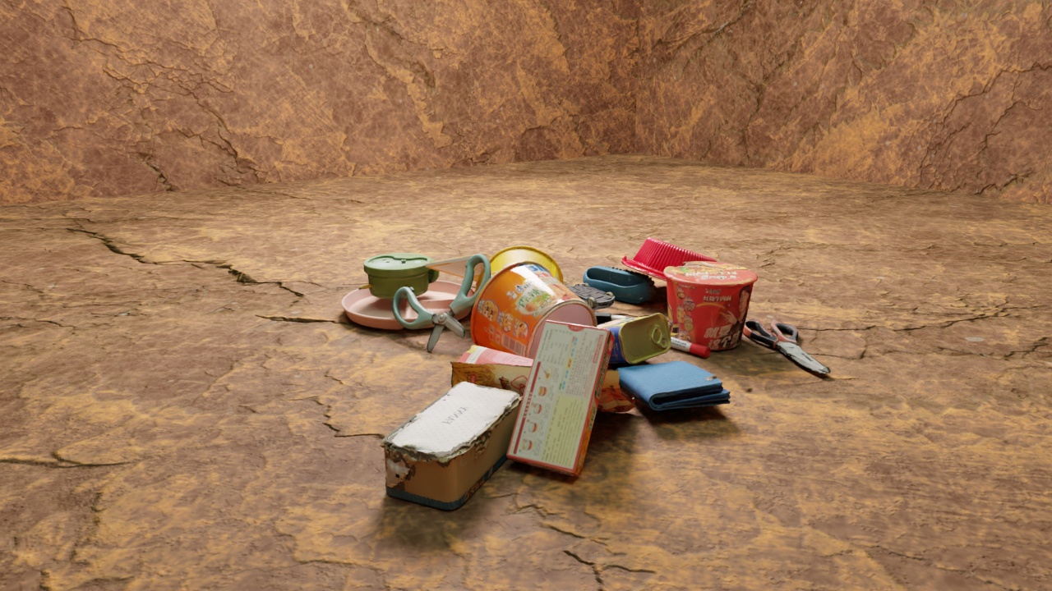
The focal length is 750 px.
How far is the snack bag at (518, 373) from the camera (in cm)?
89.4
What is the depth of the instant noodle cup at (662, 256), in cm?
135.9
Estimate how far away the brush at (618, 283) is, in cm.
135.5
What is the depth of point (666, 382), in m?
0.923
